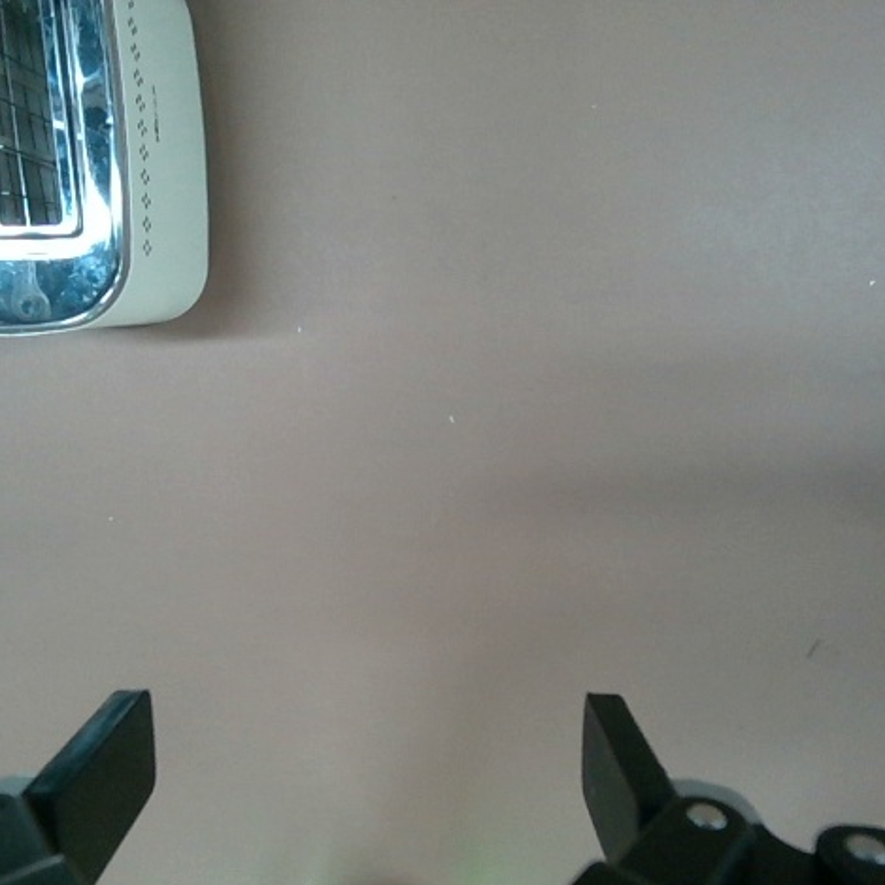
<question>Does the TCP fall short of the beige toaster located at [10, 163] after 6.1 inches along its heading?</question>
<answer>Yes</answer>
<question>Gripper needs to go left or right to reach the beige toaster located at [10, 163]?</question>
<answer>Left for the beige toaster located at [10, 163].</answer>
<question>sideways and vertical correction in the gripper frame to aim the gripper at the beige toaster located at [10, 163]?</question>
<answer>It's 8.5 inches to the left and 8.2 inches up in the gripper's frame.</answer>
